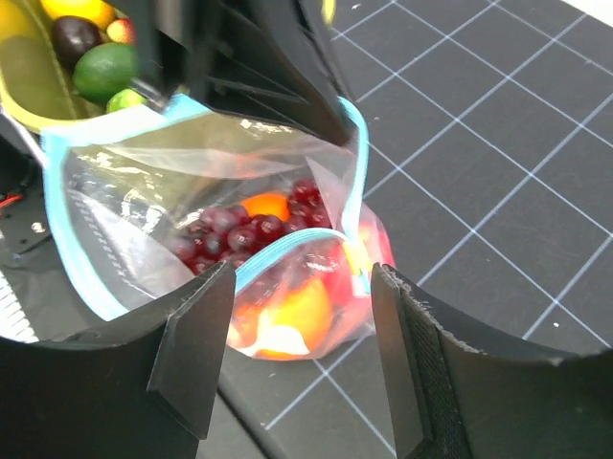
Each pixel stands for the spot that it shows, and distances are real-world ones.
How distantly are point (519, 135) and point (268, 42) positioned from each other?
419 millimetres

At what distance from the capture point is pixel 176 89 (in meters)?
0.17

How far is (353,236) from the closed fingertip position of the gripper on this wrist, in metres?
0.03

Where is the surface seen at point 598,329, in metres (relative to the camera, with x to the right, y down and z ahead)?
(0.280, 0.097, 0.358)

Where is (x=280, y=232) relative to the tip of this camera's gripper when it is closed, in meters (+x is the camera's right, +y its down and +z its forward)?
(-0.018, -0.015, 0.135)

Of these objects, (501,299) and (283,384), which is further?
(501,299)

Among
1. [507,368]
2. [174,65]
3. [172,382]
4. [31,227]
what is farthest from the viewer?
[31,227]

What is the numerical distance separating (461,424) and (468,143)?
0.44m

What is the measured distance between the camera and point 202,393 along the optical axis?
4.21 inches

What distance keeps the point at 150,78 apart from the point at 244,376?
27.5cm

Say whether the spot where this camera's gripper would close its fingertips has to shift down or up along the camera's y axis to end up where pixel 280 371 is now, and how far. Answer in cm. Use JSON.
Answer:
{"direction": "down", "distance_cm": 11.4}

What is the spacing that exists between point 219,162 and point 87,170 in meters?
0.08

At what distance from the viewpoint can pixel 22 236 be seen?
395mm

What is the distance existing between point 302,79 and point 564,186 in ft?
1.30

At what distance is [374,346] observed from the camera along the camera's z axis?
354 millimetres

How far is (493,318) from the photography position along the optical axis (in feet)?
1.19

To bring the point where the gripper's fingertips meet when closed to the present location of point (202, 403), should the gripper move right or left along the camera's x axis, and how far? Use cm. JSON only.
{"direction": "left", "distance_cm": 2.8}

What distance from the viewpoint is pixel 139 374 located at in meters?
0.07

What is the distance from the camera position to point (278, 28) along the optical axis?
0.451 ft

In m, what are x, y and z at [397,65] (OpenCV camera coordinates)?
(0.120, -0.221, 0.504)

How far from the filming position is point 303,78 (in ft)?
0.52

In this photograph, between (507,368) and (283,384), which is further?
(283,384)

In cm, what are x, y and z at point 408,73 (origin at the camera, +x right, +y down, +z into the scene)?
(13.4, -20.8, 49.8)

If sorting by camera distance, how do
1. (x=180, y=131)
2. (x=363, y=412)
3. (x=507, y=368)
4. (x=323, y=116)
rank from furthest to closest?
(x=363, y=412), (x=180, y=131), (x=323, y=116), (x=507, y=368)

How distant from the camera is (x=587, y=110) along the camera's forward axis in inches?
18.45

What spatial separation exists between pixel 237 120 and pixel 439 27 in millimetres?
444

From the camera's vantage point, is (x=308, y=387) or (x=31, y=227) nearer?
(x=308, y=387)
